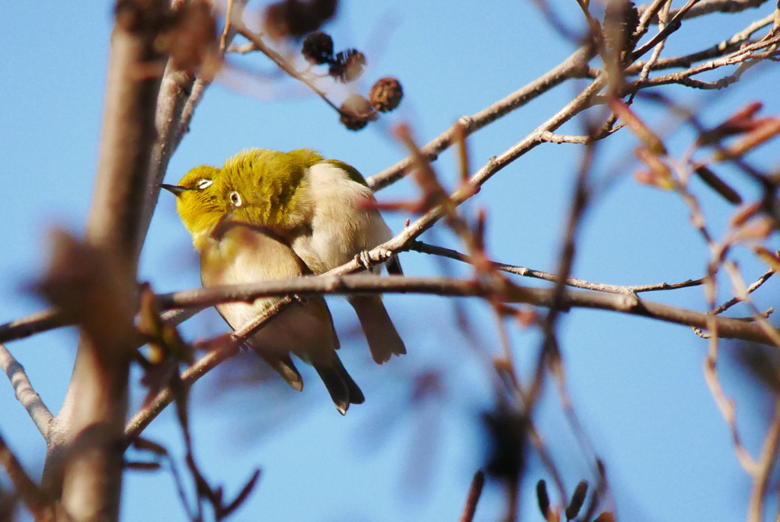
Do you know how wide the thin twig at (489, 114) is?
0.7 centimetres
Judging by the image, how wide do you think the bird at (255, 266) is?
4.2 centimetres
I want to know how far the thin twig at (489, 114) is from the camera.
48.9 centimetres
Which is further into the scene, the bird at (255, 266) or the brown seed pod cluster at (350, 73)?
the bird
